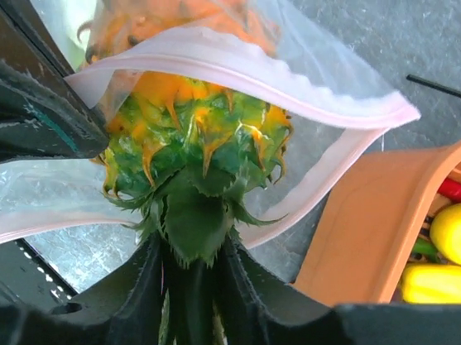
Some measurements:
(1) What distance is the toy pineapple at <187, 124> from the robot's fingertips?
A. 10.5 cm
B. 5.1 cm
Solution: B
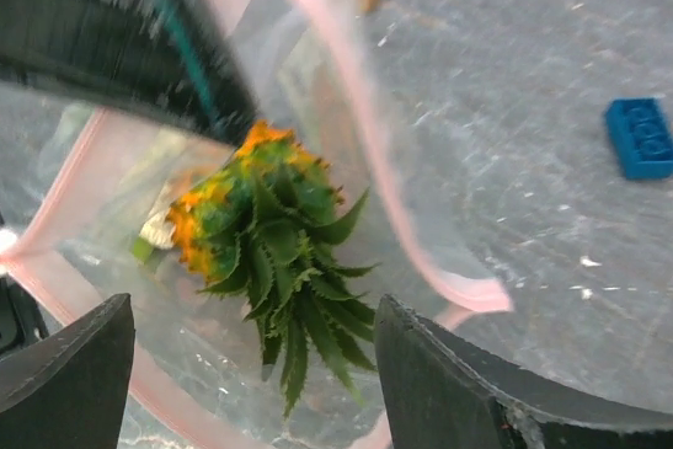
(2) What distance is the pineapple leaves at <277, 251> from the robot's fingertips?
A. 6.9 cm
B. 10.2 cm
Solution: B
